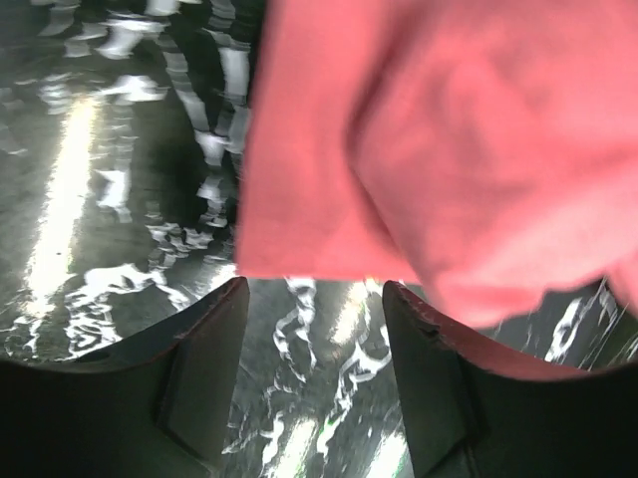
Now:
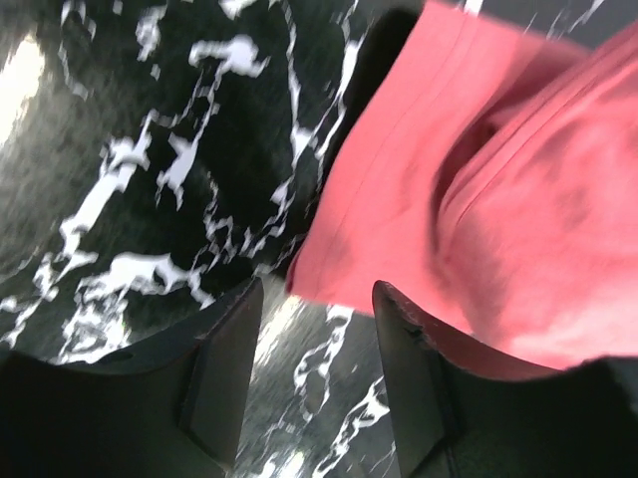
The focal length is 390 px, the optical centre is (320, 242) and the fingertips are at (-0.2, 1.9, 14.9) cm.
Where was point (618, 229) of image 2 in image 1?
[512, 160]
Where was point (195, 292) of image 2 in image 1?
[162, 286]
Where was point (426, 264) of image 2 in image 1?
[365, 221]
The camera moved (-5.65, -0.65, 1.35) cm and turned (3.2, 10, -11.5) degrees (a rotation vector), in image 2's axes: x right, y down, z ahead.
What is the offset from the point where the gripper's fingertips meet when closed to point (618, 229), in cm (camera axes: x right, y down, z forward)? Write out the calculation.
Match in image 1: (512, 160)
Lens distortion: small
Without the rotation = (512, 160) rotated by (-3.2, -10, 11.5) degrees = (442, 217)
Shift in x = 442 - 618 = -176 px
Pixels from centre = 442 - 320 = 122 px
Depth = (focal length * move right - pixels from centre * move ahead) / shift = (390 * (-5.65) - 122 * 1.35) / (-176) = (-2203.5 - 164.7) / (-176) = -2368.2 / (-176) = 13.5 cm
Right of the camera ≈ 10.5 cm
Down from the camera ≈ -0.5 cm
From the fingertips = (right, down, depth) - fingertips = (10.5, -0.5, 13.5) - (-0.2, 1.9, 14.9) = (10.7, -2.4, -1.4) cm
Between the fingers? no
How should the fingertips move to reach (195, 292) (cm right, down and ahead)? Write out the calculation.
Match in image 1: (162, 286)
Lens distortion: small
Without the rotation = (162, 286) rotated by (-3.2, -10, 11.5) degrees = (66, 270)
Shift in x = 66 - 195 = -129 px
Pixels from centre = 66 - 320 = -254 px
Depth = (focal length * move right - pixels from centre * move ahead) / shift = (390 * (-5.65) - (-254) * 1.35) / (-129) = (-2203.5 - (-342.9)) / (-129) = -1860.6 / (-129) = 14.4 cm
Right of the camera = (x - centre x) * depth / focal length = (195 - 320) * 14.4 / 390 = -4.6 cm
Down from the camera = (y - centre y) * depth / focal length = (292 - 242) * 14.4 / 390 = 1.8 cm
From the fingertips = (right, down, depth) - fingertips = (-4.6, 1.8, 14.4) - (-0.2, 1.9, 14.9) = (-4.4, -0.1, -0.5) cm
Between the fingers? maybe
